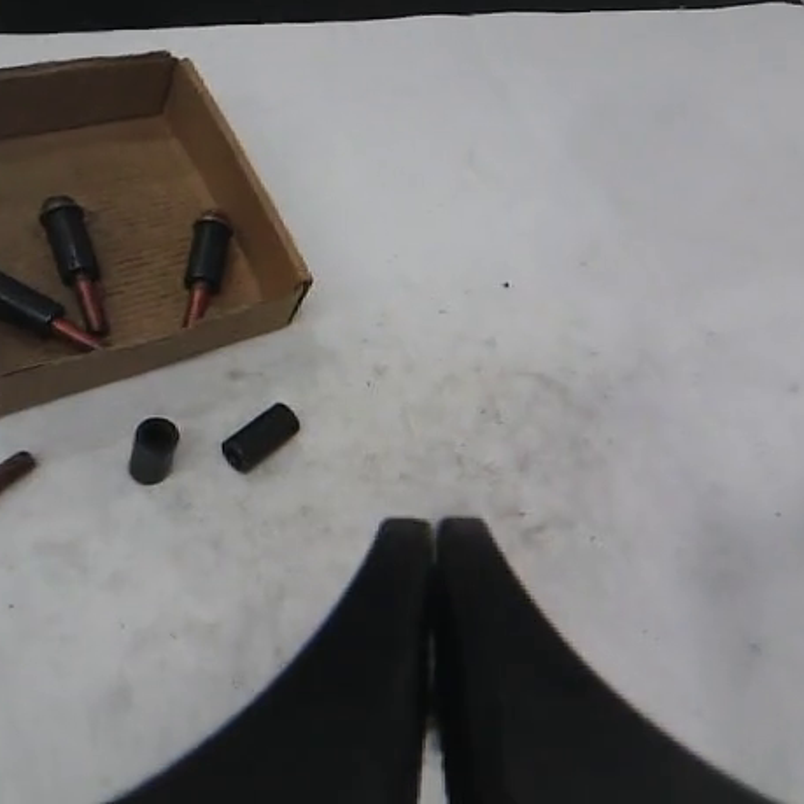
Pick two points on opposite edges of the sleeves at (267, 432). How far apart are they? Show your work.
True span ≈ 3.7 cm
Opposite edges: (228, 463), (293, 413)
Apparent span = √((293 - 228)² + (463 - 413)²) = 82 px
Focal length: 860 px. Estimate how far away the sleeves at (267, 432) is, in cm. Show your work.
Distance from the camera = focal length × true span / apparent span = 860 × 3.7 / 82 = 38.8 cm
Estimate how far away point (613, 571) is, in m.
0.443
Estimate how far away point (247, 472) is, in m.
0.401
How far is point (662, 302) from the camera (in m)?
0.556
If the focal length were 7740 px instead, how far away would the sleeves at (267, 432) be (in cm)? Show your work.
Distance from the camera = focal length × true span / apparent span = 7740 × 3.7 / 82 = 349.2 cm
